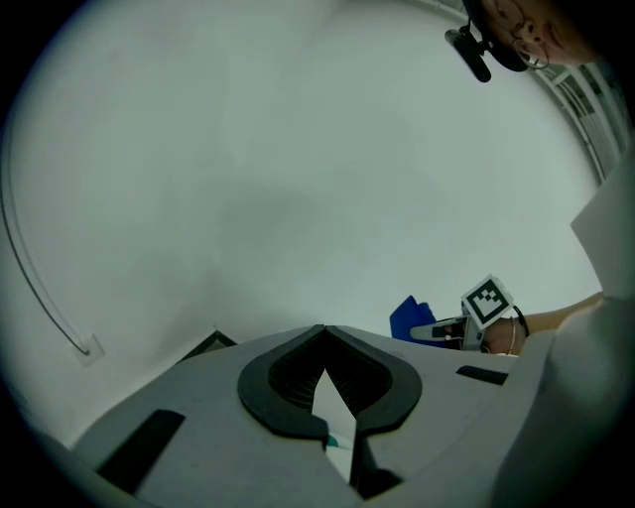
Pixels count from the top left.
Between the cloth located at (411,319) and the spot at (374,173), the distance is 40.7cm.
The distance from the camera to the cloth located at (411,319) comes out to 26.9cm.
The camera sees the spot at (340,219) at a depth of 45.9cm.
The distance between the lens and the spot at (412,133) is 35.0cm.
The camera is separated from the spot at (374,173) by 40.7cm.
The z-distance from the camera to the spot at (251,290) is 58.3cm.
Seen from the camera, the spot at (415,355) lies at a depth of 6.2cm.
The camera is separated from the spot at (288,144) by 43.1cm.
